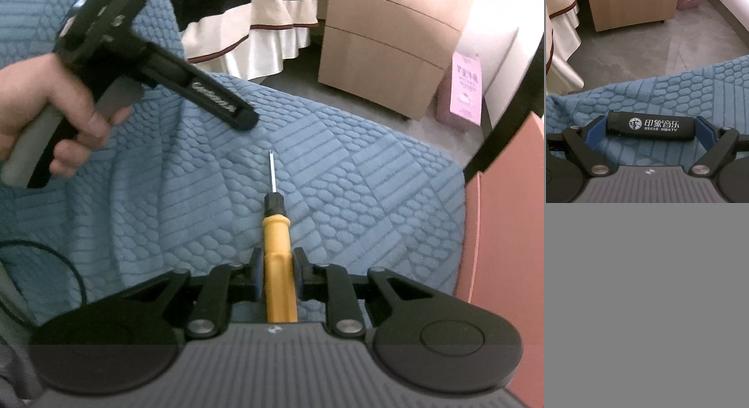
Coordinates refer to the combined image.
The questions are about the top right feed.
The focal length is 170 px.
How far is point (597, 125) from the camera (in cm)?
11.5
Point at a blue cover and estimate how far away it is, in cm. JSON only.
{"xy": [720, 91], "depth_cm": 18.6}
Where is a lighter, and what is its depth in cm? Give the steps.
Location: (651, 126)
Edges: (650, 138), (652, 114)
Span in pixels = √((652 − 650)² + (138 − 114)²) = 24 px
True span ≈ 2.1 cm
Depth = focal length × true span / span in pixels = 170 × 2.1 / 24 = 14.9 cm
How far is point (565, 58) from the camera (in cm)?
42.9
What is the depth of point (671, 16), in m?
0.847
